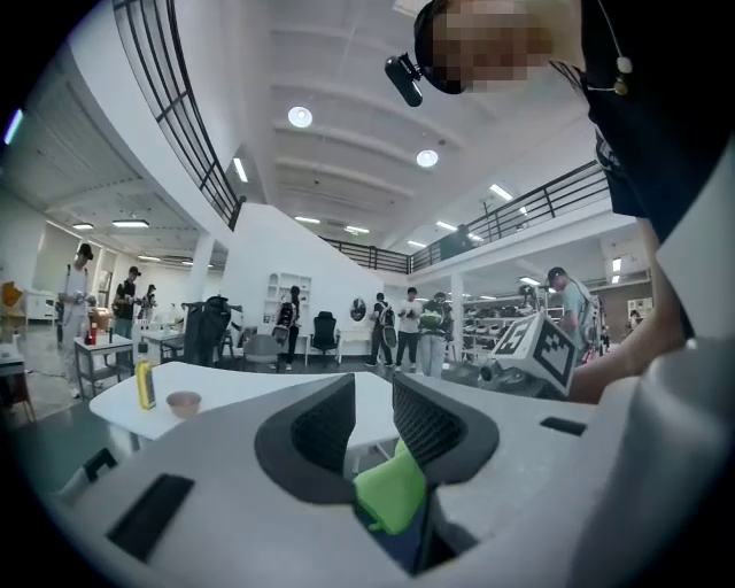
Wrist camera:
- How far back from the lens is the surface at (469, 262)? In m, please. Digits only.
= 3.76
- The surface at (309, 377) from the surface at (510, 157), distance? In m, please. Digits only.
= 5.47
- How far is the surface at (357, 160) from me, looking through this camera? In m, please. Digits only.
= 4.27
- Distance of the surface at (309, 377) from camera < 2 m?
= Yep
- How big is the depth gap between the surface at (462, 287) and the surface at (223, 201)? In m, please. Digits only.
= 1.37
